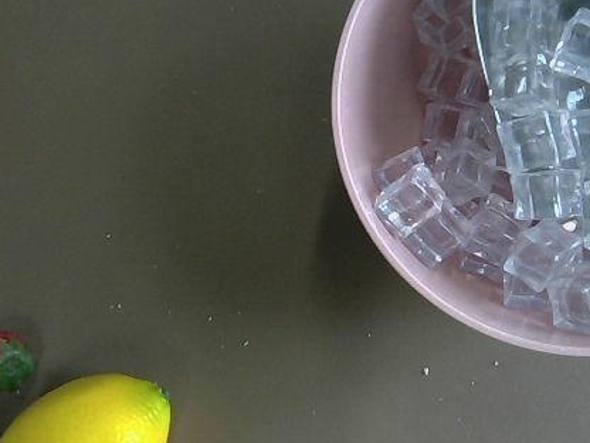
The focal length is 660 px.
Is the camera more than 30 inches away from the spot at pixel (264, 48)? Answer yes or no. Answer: no
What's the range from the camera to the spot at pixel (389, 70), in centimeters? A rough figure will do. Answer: about 31 centimeters
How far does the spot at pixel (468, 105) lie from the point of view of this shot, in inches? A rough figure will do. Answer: about 12 inches
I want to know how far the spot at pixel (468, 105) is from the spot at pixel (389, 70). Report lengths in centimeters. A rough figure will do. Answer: about 4 centimeters
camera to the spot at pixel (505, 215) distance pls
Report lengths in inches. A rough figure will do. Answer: about 11 inches
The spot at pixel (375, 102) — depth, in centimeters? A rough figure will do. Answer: about 30 centimeters
